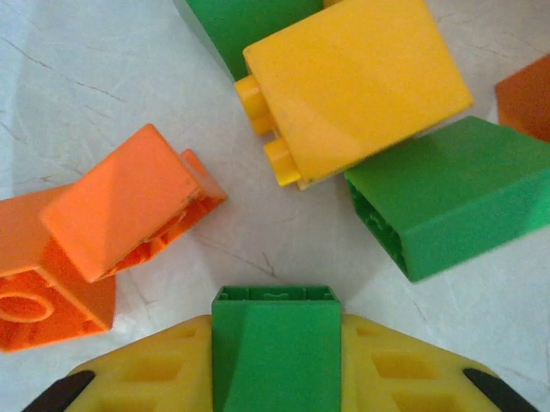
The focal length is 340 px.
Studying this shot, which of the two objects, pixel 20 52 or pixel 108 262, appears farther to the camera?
pixel 20 52

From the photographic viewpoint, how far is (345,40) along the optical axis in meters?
0.069

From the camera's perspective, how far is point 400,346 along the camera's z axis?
71 mm

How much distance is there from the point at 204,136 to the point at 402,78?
0.189ft

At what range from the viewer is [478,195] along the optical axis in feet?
0.219

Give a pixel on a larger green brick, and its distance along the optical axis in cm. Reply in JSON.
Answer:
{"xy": [437, 194], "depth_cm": 7.0}

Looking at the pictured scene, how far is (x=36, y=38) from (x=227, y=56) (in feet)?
0.216

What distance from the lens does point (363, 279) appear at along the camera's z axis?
100 mm

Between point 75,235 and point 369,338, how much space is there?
0.221 feet

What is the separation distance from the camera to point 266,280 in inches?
3.96

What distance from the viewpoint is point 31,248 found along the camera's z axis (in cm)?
7.3

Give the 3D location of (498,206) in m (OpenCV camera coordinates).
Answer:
(0.045, 0.000, 0.067)

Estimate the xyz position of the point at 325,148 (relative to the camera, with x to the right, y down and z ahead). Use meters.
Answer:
(0.011, -0.012, 0.069)

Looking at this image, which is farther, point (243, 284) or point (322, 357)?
point (243, 284)

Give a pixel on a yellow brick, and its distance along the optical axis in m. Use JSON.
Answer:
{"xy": [357, 81], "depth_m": 0.069}

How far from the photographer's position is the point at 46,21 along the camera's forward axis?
0.342 ft

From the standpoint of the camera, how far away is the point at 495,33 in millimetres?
99

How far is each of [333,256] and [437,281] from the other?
0.103ft
